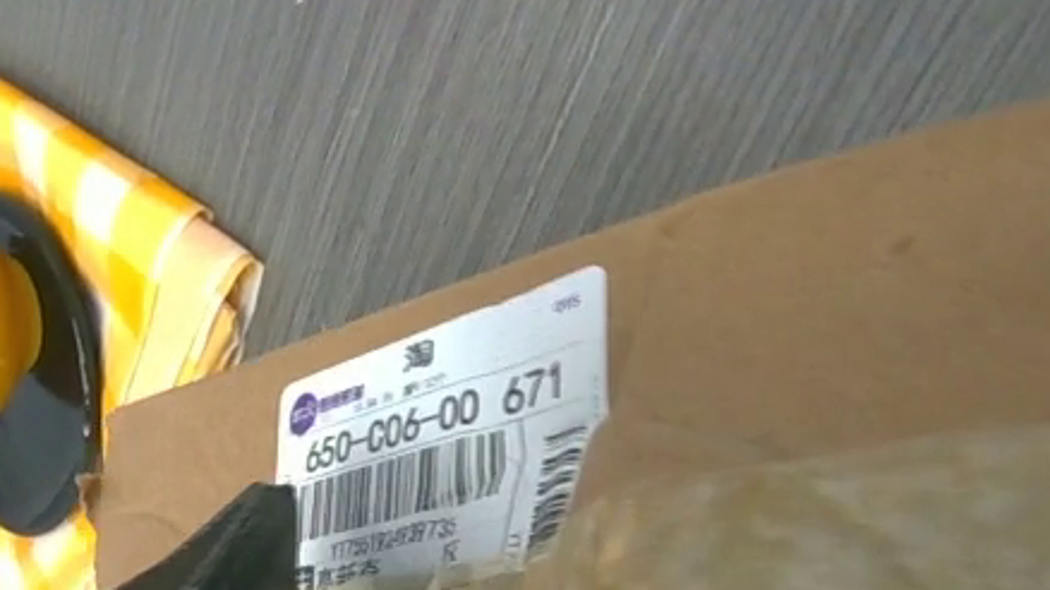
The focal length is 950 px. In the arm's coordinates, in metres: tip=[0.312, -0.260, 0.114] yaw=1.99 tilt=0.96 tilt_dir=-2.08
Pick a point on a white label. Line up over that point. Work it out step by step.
White label: pixel (432, 454)
Going straight down, the gripper lands at: (431, 509)
Error right in the image ≈ 0.010 m
Error up in the image ≈ 0.012 m
Image right, in the arm's axes = (cos(yaw), sin(yaw)) = (cos(1.99), sin(1.99)) = (-0.407, 0.913)
Image up, in the arm's axes = (-sin(yaw), cos(yaw)) = (-0.913, -0.407)
Move = error right × image right + error up × image up = 0.010 × (-0.407, 0.913) + 0.012 × (-0.913, -0.407) = (-0.015, 0.004) m
Target = tip + move = (0.312, -0.260) + (-0.015, 0.004) = (0.297, -0.256) m
Distance to move = √((-0.015)² + 0.004²) = 0.016 m
Lined up already (within 0.02 m)? 0.016 < 0.02, so yes
